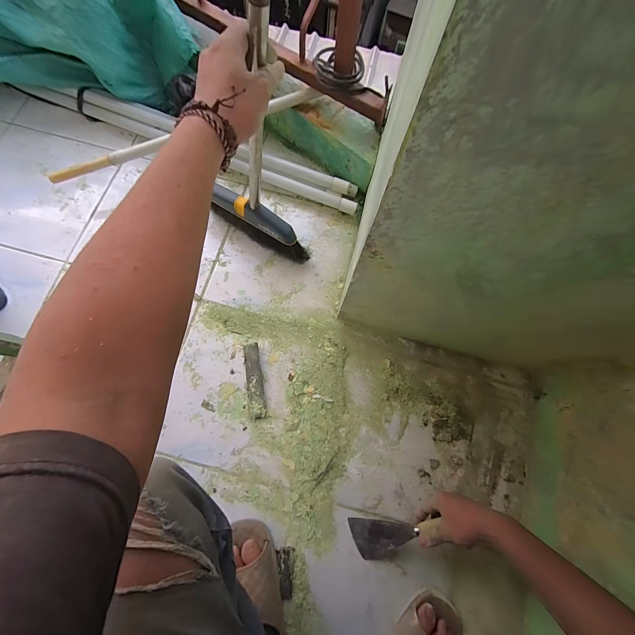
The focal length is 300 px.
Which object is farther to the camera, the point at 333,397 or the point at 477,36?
the point at 333,397

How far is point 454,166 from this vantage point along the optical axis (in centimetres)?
20.5

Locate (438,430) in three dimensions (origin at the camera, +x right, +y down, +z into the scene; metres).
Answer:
(0.238, 0.222, 0.597)

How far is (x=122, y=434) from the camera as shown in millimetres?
163

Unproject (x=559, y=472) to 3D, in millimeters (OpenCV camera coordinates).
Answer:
(417, 268, 523)

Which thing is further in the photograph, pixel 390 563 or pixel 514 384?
pixel 514 384

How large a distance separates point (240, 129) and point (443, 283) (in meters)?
0.277

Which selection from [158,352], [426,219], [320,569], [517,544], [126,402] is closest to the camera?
[126,402]

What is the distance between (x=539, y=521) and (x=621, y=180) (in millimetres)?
613

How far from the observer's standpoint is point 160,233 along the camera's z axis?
0.656 ft

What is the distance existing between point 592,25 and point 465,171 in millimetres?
86

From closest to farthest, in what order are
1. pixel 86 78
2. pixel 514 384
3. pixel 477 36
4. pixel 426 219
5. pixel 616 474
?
pixel 477 36, pixel 426 219, pixel 616 474, pixel 514 384, pixel 86 78

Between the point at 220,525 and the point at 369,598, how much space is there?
14.46 inches

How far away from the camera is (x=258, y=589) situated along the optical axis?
473 millimetres

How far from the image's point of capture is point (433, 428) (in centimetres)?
59.7

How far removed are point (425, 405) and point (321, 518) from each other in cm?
28.5

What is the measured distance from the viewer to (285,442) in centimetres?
57.6

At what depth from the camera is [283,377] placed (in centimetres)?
60.4

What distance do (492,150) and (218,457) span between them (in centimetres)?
60.2

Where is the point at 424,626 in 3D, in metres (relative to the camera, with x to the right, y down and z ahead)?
(0.174, 0.504, 0.494)

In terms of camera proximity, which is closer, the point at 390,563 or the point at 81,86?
the point at 390,563

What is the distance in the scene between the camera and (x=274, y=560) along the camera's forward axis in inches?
20.35

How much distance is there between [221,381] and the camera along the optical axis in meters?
0.598
